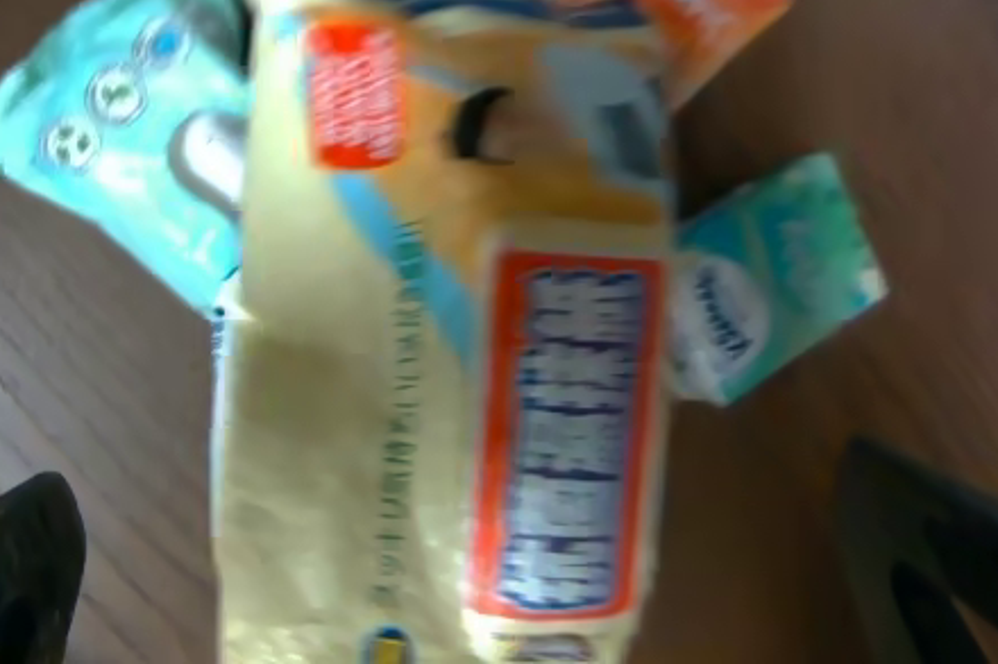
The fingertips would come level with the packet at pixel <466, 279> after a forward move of 6 cm.
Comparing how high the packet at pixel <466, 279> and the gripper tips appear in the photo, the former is higher.
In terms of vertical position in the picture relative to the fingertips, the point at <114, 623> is further down.
